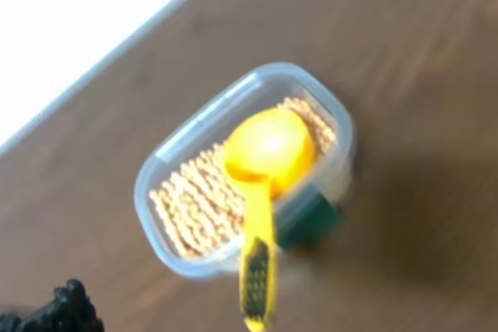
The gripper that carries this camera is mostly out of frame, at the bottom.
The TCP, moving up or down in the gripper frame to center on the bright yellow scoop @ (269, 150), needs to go 6.1 centimetres down.
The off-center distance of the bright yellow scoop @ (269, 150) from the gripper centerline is 3.3 centimetres left.
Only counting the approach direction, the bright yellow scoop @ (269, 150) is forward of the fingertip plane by 22.2 centimetres.
